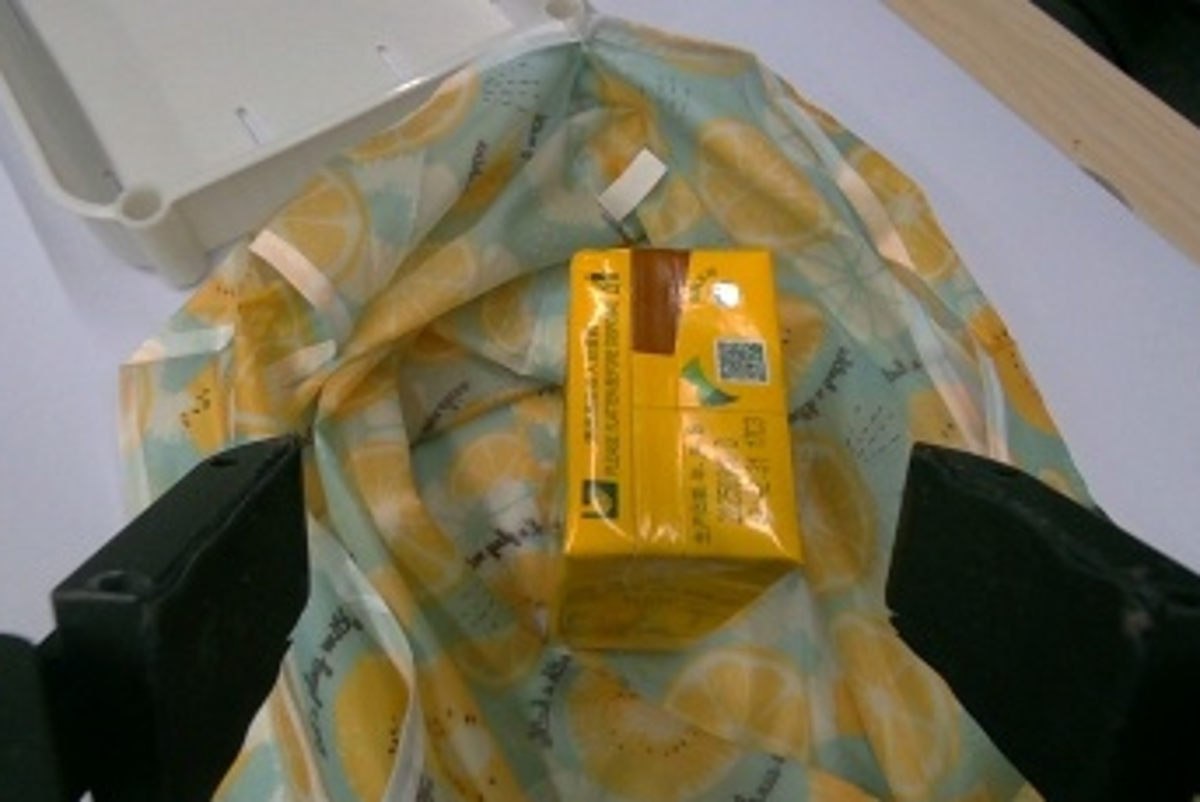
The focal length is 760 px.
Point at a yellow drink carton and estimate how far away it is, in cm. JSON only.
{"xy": [680, 450], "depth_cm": 13.4}
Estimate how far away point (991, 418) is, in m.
0.218
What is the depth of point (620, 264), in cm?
15.1
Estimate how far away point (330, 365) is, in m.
0.208
